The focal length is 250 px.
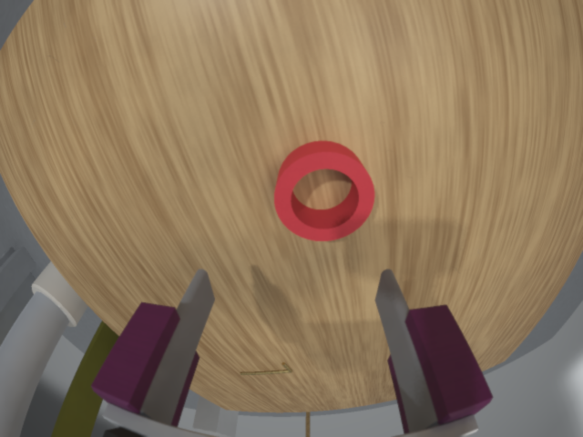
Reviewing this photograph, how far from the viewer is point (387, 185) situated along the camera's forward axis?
0.419 ft

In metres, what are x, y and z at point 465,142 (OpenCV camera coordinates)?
(0.098, -0.043, 0.110)

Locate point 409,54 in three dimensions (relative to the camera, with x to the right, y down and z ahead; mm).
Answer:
(56, -78, 89)

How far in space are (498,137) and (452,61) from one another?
56mm

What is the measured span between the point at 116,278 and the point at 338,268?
19.7 cm

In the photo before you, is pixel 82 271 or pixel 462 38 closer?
pixel 462 38

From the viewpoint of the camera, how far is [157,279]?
0.18 metres

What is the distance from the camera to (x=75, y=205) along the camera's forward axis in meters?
0.14

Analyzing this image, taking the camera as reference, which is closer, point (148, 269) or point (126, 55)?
point (126, 55)

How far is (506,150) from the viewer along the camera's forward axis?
4.29 inches

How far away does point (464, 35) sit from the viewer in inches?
3.07

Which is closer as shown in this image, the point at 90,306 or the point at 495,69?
the point at 495,69

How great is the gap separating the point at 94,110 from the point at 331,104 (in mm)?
137

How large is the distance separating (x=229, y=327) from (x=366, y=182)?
18.2 cm

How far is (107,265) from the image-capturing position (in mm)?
174

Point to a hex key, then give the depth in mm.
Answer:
[270,371], 264 mm

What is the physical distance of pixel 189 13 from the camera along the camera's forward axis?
0.08 m

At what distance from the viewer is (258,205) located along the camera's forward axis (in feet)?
0.45
